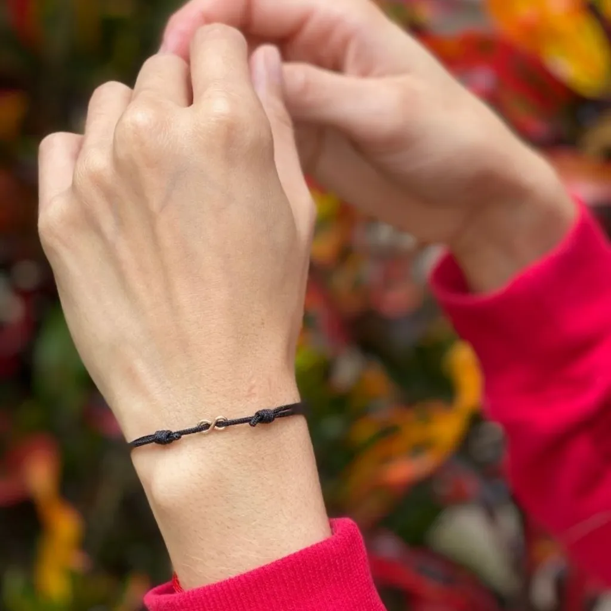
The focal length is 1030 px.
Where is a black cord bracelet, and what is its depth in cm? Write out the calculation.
Pixel: (220, 425)
Edges: (128, 444), (304, 407)
Span in pixels = sqrt((304 - 128)^2 + (444 - 407)^2) = 180 px
Actual span: about 5.7 cm
Depth = focal length * actual span / span in pixels = 1030 * 5.7 / 180 = 32.6 cm
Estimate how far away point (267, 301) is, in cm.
33.7
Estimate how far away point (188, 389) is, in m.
0.33
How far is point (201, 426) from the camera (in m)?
0.33
